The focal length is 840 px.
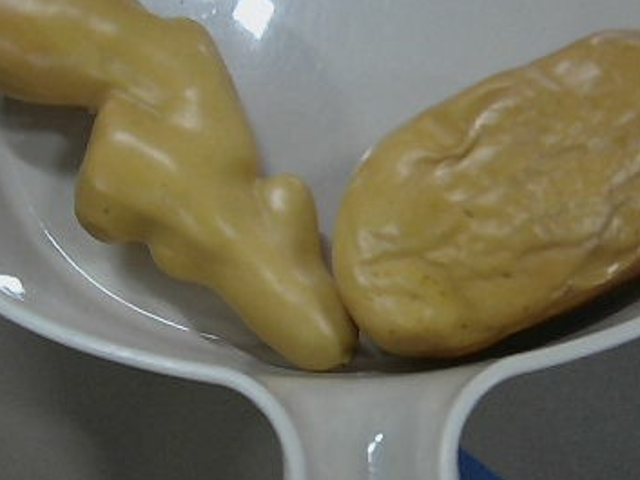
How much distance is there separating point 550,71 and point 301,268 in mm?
71

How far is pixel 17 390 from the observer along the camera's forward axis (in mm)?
217

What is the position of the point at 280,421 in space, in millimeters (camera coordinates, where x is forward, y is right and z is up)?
(152, -7, -33)

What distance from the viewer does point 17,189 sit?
218 mm

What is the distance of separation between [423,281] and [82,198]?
8.1 cm

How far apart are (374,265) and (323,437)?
42mm

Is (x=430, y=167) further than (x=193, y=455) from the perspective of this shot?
No

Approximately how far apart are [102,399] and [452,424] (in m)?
0.104

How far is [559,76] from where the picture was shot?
187mm

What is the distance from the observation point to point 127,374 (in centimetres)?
21.9

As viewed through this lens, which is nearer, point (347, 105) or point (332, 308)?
point (332, 308)

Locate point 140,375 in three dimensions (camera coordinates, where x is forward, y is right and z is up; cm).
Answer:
(21.8, -4.7, -3.5)

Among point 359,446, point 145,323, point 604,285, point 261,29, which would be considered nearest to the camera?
point 359,446

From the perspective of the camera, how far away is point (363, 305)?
0.179m

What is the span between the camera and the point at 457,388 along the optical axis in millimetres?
157

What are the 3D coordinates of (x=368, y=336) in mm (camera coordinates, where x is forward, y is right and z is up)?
(183, 11, -21)

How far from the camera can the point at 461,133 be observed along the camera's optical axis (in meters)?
0.184

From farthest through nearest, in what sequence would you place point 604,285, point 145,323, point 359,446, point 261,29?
1. point 261,29
2. point 145,323
3. point 604,285
4. point 359,446

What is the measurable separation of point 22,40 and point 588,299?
0.142m

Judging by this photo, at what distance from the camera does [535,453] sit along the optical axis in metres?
0.218

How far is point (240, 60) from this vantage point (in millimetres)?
231

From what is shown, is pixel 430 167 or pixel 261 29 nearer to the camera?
pixel 430 167

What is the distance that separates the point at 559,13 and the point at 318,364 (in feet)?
0.404
